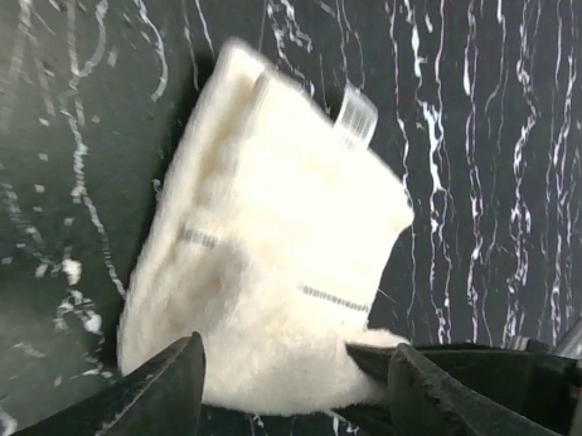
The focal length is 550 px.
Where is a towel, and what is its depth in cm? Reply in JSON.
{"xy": [281, 218], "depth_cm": 24.2}
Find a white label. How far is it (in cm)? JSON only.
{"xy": [355, 122], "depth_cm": 29.7}
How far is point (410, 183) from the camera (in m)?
0.358
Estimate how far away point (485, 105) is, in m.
0.421
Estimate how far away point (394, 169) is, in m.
0.341
